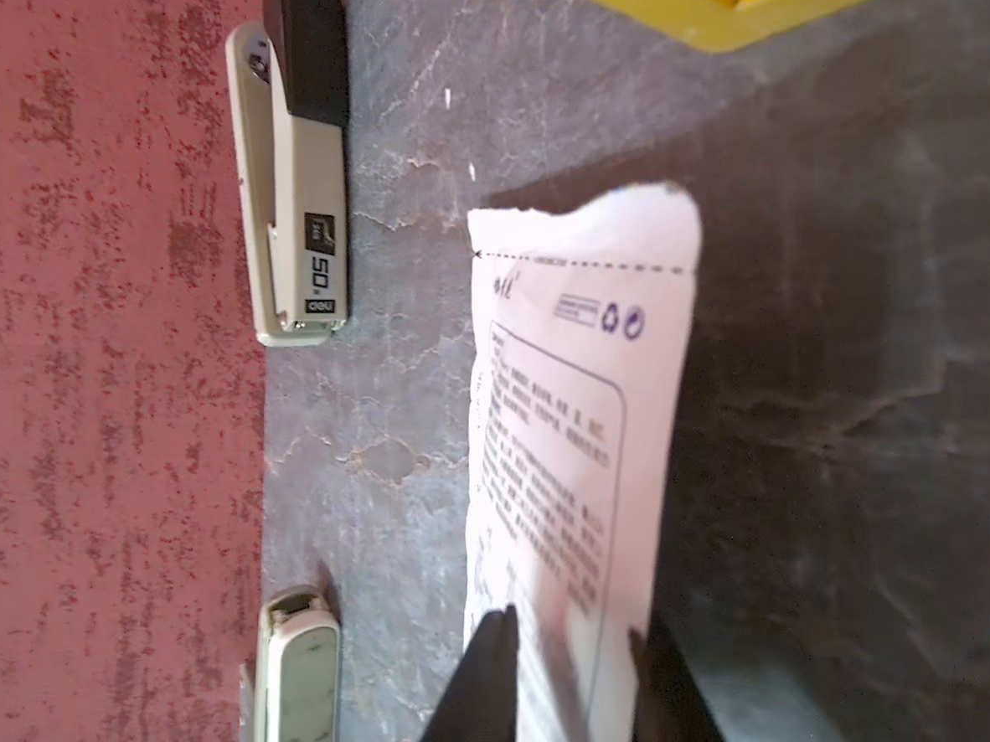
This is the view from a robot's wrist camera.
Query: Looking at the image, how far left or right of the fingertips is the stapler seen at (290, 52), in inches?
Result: 4.6 inches left.
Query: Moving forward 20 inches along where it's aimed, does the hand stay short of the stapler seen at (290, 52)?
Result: Nope.
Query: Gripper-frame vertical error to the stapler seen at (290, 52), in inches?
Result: 3.0 inches up.
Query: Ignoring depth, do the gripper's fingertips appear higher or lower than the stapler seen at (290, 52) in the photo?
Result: Lower.
